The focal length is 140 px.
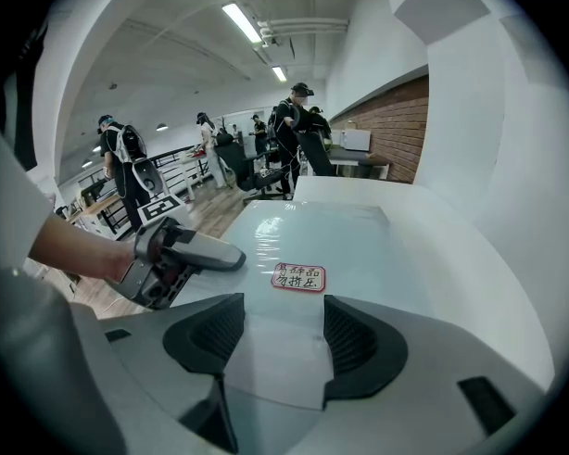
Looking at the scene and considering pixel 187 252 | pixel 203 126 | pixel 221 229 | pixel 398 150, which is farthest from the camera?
pixel 203 126

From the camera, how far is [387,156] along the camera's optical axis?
1.104m

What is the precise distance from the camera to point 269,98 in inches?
158.02

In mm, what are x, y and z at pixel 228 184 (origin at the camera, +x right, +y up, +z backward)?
(-1286, 976, -3011)

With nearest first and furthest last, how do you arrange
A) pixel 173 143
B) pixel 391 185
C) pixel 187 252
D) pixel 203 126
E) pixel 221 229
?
pixel 187 252
pixel 391 185
pixel 221 229
pixel 203 126
pixel 173 143

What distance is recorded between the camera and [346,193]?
430 mm

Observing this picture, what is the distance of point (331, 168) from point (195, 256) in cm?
118.1

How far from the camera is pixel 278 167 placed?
6.489ft

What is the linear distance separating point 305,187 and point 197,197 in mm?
3058

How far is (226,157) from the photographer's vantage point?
1558mm

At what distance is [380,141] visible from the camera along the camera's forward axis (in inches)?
47.28

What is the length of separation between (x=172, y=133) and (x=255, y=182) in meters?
4.317

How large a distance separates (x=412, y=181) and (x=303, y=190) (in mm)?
966

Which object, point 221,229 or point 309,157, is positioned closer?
point 309,157

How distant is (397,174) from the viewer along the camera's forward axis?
3.238 feet

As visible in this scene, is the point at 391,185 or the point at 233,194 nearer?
the point at 391,185

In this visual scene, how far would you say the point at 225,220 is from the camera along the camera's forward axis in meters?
1.933

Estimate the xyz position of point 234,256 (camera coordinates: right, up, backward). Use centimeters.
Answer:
(-5.0, -2.9, -13.6)

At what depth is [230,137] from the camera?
1.693 metres

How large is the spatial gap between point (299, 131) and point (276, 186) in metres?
1.569

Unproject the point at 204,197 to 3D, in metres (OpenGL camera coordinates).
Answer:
(-1.700, 0.627, -2.705)

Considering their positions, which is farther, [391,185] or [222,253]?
[391,185]

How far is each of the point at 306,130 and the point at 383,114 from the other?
1016 mm
